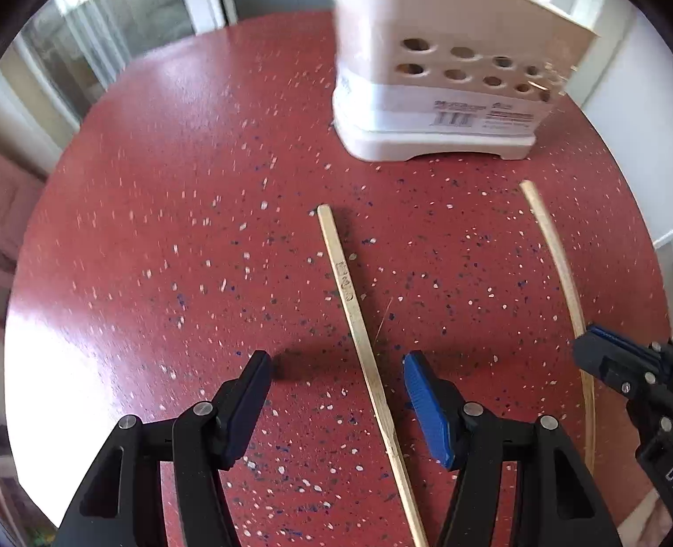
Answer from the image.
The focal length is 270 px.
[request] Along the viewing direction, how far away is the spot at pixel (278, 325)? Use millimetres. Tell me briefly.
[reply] About 129 mm.
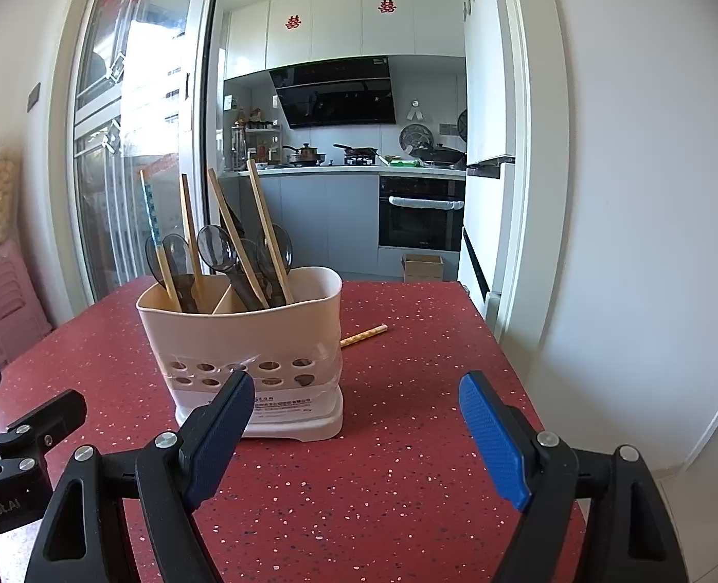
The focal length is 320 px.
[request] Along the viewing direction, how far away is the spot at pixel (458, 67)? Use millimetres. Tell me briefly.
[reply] About 1749 mm.
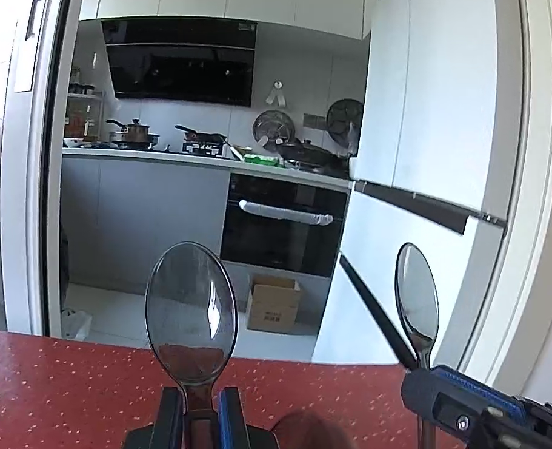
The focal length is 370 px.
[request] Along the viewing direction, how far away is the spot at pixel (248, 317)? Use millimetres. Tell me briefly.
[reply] About 1763 mm.
